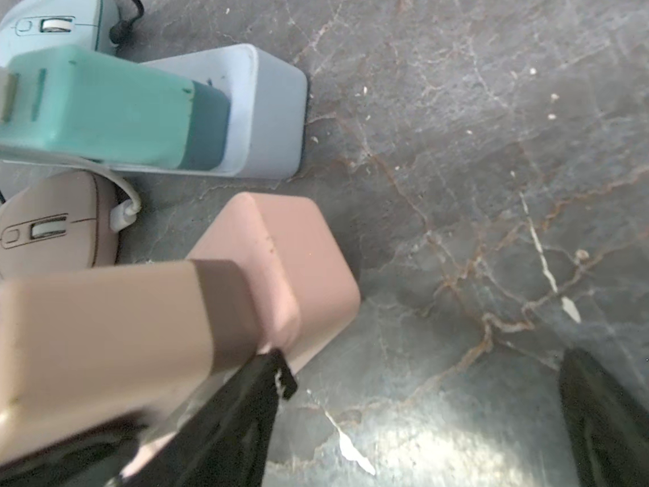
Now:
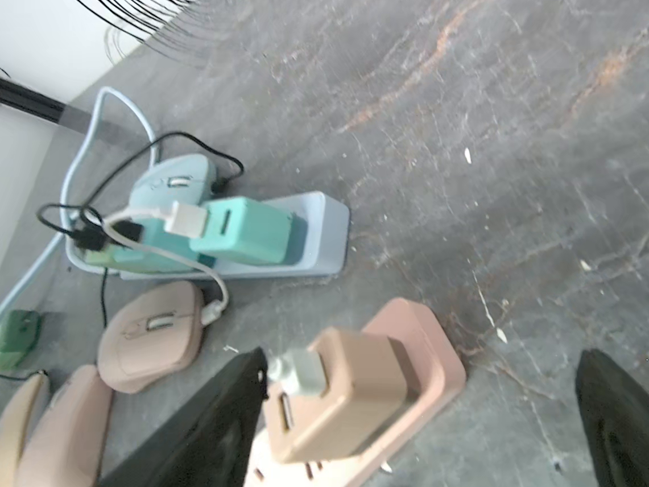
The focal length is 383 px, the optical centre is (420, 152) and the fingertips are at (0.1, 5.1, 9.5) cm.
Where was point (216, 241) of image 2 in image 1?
[28, 130]
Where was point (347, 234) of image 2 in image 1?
[304, 116]
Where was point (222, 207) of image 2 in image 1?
[36, 68]
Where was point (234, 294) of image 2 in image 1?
[152, 193]
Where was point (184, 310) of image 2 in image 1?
[80, 213]
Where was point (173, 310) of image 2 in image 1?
[64, 213]
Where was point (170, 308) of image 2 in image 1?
[61, 210]
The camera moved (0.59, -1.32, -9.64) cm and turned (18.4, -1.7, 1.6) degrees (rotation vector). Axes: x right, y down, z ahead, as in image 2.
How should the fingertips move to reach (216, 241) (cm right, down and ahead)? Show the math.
Same point in image 1: (28, 130)
Lens distortion: small
With the camera's turn undone = (28, 130) rotated by (-18.4, 1.7, -1.6) degrees = (38, 265)
Shift in x = 38 - 216 = -178 px
Pixels from centre = 38 - 420 = -382 px
Depth = (focal length × move right - pixels from centre × move ahead) / shift = (383 × 0.59 - (-382) × (-9.64)) / (-178) = (225.97 - 3682.48) / (-178) = -3456.51 / (-178) = 19.4 cm
Right of the camera ≈ -10.4 cm
Down from the camera ≈ 4.2 cm
From the fingertips = (right, down, depth) - fingertips = (-10.4, 4.2, 19.4) - (0.1, 5.1, 9.5) = (-10.5, -0.9, 9.9) cm
Would closing now pinch that exact spot? no
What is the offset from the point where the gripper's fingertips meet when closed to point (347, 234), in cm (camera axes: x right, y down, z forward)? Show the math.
Same point in image 1: (304, 116)
Lens distortion: small
With the camera's turn undone = (304, 116) rotated by (-18.4, 1.7, -1.6) degrees = (315, 244)
Shift in x = 315 - 347 = -32 px
Pixels from centre = 315 - 420 = -105 px
Depth = (focal length × move right - pixels from centre × move ahead) / shift = (383 × 0.59 - (-105) × (-9.64)) / (-32) = (225.97 - 1012.2) / (-32) = -786.23 / (-32) = 24.6 cm
Right of the camera ≈ -4.7 cm
Down from the camera ≈ 4.9 cm
From the fingertips = (right, down, depth) - fingertips = (-4.7, 4.9, 24.6) - (0.1, 5.1, 9.5) = (-4.8, -0.2, 15.1) cm
Would closing now pinch that exact spot? no
